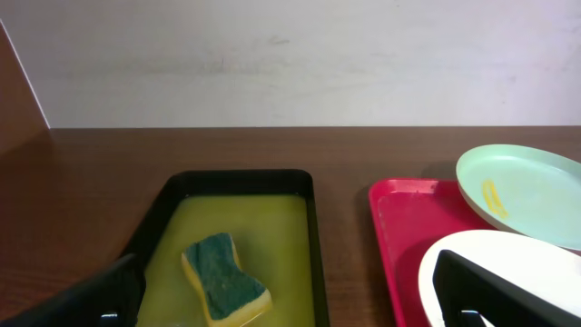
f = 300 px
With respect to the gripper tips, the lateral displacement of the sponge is 4.7 cm to the left.
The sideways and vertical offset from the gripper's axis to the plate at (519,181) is 31.4 cm to the right and 12.5 cm down.
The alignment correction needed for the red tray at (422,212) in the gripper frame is 16.7 cm to the right and 14.8 cm down.
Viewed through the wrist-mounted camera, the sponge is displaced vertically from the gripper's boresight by 13.6 cm down.
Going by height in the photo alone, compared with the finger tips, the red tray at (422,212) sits higher.
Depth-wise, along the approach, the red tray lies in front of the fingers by 23.9 cm.
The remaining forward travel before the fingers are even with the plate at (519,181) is 28.0 cm.
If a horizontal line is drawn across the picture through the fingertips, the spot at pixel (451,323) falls below it.
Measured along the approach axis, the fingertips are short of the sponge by 10.2 cm.
